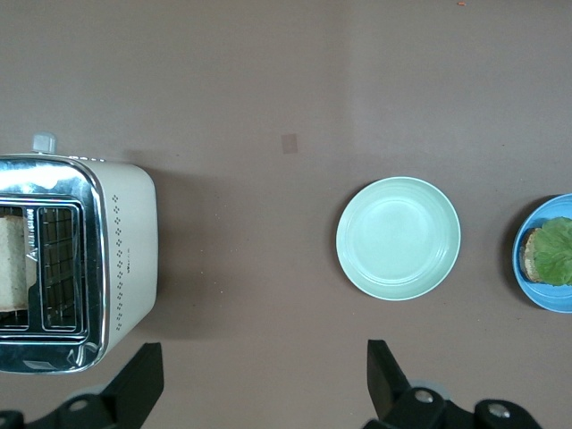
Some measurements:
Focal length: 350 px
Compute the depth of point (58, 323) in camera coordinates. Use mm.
Approximately 393 millimeters.
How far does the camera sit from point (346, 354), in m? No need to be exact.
Looks like 0.59 meters.
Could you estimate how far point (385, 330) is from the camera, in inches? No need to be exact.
I'd estimate 23 inches.
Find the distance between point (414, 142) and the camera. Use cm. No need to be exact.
Somewhere near 55 centimeters.
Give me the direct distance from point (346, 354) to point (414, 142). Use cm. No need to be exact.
Approximately 37 centimeters.
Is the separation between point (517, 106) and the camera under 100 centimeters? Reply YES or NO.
YES.
